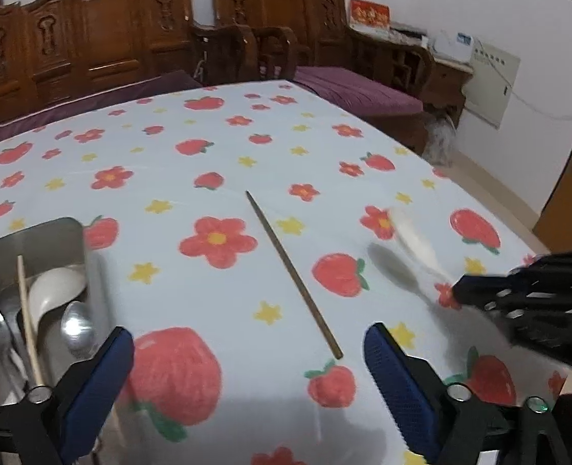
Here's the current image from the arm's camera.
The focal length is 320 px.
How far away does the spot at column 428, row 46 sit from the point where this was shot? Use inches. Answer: 58 inches
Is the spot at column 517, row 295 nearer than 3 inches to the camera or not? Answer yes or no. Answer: no
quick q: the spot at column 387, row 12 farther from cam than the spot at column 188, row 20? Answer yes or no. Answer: yes
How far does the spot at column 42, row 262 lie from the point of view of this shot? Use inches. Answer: 9 inches
